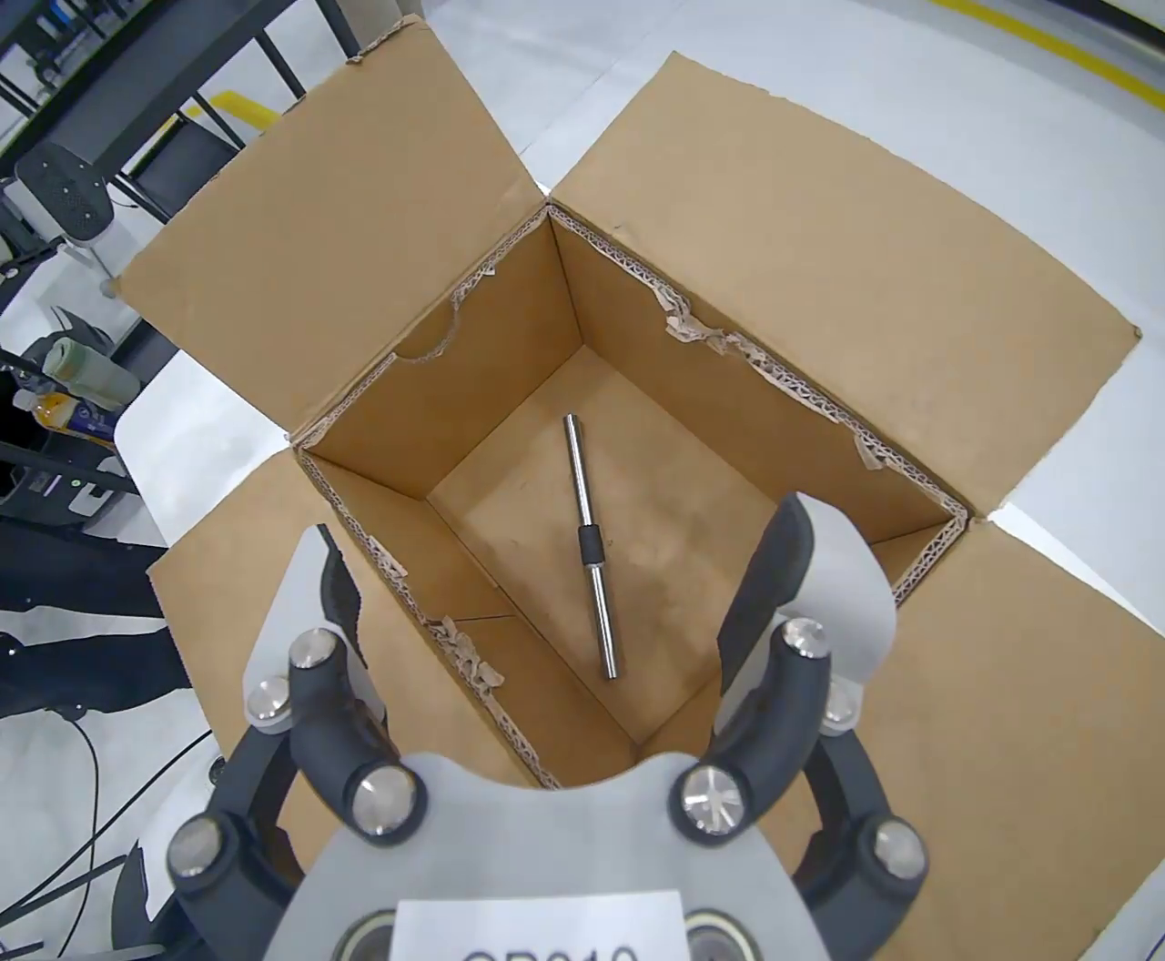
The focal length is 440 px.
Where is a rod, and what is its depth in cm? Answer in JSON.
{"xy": [592, 551], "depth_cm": 36.6}
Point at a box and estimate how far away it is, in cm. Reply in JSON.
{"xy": [758, 308], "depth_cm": 23.8}
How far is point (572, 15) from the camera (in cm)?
147.4
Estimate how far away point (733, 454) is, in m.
0.356
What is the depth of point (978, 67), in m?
1.127
